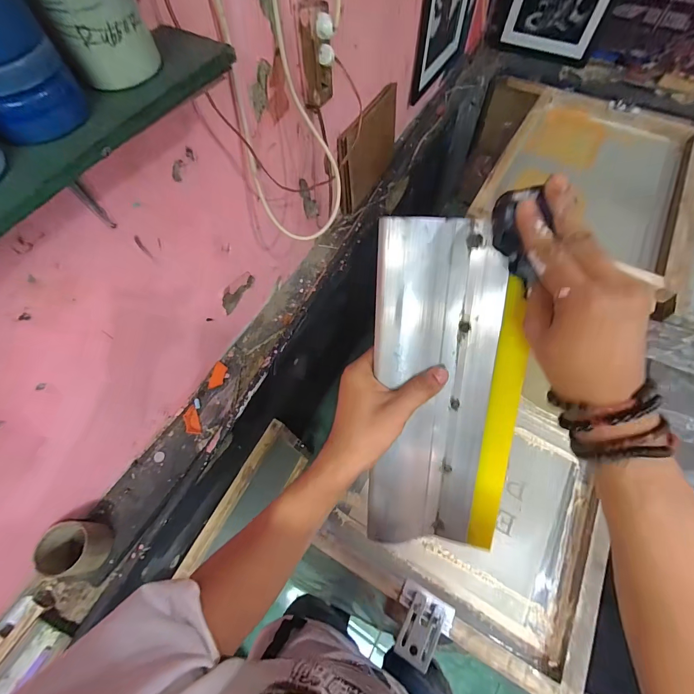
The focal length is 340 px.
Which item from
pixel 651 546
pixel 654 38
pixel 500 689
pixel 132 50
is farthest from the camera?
pixel 654 38

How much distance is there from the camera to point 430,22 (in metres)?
1.076

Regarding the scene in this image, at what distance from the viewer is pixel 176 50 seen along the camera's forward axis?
39.9cm

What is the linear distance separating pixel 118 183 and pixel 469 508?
60.2cm

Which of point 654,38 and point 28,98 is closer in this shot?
point 28,98

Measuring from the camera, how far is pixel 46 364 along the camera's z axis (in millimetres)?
501

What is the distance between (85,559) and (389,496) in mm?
666

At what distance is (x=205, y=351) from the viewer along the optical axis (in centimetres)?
82.1

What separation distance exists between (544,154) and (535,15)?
45.33 inches

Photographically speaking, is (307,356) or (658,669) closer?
(658,669)

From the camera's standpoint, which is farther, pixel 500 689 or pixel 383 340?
pixel 500 689

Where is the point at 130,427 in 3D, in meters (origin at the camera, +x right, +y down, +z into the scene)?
(-0.464, 0.174, 0.726)

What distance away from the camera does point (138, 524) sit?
728 mm

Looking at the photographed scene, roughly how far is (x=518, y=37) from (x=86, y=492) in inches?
94.89

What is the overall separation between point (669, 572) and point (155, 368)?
0.791 meters

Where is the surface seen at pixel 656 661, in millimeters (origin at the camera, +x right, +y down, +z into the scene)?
(209, 212, 227)

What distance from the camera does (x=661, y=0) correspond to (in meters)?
1.387

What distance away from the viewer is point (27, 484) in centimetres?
57.8

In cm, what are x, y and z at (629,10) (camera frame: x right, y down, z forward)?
(120.1, -143.2, 143.7)

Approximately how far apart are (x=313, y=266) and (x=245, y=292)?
0.265 meters

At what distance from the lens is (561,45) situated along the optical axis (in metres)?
1.585

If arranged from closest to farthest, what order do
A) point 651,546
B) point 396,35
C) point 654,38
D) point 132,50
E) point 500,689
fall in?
point 651,546
point 132,50
point 396,35
point 500,689
point 654,38

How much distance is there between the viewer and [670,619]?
0.221 m
